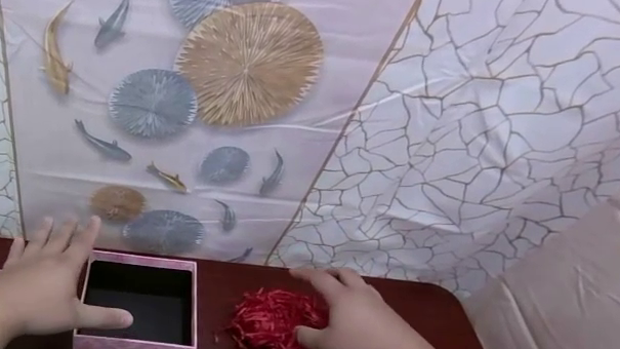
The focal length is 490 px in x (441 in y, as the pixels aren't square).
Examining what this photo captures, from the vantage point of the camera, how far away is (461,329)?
2.964 ft

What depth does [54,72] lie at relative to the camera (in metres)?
0.493

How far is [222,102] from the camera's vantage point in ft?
1.855

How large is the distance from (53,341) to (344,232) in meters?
0.449

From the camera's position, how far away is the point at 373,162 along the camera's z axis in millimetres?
682

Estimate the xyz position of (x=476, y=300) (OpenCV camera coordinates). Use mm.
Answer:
(258, 226, 882)

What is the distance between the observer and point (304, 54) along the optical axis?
54.9 cm

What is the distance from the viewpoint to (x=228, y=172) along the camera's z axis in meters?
0.647

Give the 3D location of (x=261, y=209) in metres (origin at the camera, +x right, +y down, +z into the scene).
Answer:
(-0.067, 0.054, 0.716)

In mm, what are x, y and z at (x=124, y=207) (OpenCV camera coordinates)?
(-253, 47, 660)

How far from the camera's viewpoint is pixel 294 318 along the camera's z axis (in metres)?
0.671

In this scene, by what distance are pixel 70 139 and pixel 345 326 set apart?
0.395 meters

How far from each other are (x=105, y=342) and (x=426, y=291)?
0.645m

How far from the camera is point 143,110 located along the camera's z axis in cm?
55.2

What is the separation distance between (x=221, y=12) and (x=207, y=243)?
1.300 ft

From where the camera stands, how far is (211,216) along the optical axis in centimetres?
70.5
